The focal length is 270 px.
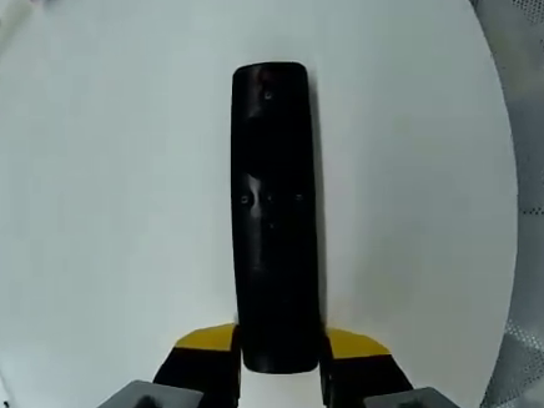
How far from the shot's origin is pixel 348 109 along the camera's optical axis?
0.12 m

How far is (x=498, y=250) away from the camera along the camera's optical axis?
0.11 meters

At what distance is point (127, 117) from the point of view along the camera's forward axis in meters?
0.14

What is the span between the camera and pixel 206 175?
0.13 metres

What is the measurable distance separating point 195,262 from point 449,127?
0.502 feet

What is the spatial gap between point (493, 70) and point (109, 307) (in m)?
0.29

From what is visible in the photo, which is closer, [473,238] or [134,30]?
[473,238]

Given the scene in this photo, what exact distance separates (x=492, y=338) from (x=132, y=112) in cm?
26.4

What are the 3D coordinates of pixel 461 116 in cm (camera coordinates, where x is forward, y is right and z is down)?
(11.4, 10.6, -4.9)

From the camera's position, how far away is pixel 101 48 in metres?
0.14

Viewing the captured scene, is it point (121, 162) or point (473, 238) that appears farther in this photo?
point (121, 162)

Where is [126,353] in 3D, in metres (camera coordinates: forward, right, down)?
(0.132, -0.095, 0.097)

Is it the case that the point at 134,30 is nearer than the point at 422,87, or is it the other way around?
the point at 422,87

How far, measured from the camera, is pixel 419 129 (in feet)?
0.39

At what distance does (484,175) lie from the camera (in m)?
0.11

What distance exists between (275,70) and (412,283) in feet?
0.40

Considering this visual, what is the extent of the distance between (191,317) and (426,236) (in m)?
0.13

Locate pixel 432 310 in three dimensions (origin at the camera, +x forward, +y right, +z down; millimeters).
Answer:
(113, 84, 57)

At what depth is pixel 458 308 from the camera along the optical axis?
111mm

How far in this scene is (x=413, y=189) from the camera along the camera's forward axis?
4.60 inches

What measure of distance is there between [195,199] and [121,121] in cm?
7.2
